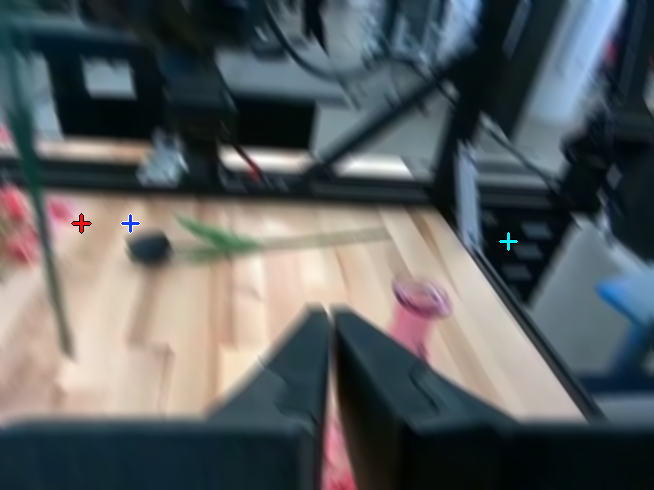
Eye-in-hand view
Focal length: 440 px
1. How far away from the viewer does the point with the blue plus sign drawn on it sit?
Around 53.6cm
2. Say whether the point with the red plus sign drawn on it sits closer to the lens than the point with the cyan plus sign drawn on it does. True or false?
True
